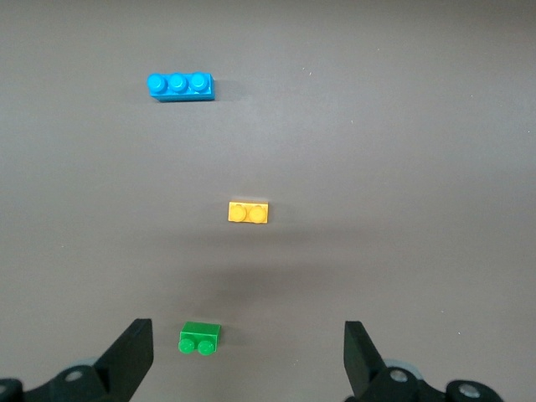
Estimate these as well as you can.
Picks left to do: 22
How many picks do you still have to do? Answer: I have 22 picks left to do.
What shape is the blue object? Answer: It's a rectangular block with round studs.
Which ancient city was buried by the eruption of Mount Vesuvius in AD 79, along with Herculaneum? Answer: Pompeii was buried by that eruption.
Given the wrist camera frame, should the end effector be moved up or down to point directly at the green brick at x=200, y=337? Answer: Down.
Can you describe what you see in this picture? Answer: Three toy building bricks, one blue, one yellow and one green, are spread out on a plain grey surface, with two black gripper fingers at the bottom edge.
